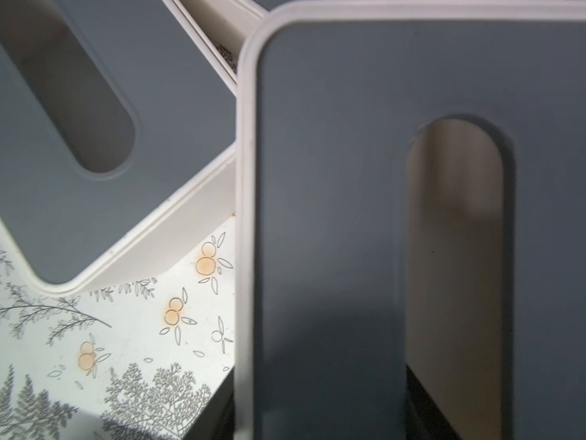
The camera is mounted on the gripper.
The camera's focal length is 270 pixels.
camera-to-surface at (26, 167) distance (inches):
5.1
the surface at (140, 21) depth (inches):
5.1
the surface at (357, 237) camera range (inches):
2.9
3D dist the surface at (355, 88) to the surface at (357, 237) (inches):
1.5
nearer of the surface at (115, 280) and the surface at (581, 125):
surface at (581, 125)
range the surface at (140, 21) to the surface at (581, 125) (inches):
6.8
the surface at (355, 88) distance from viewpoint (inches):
2.8
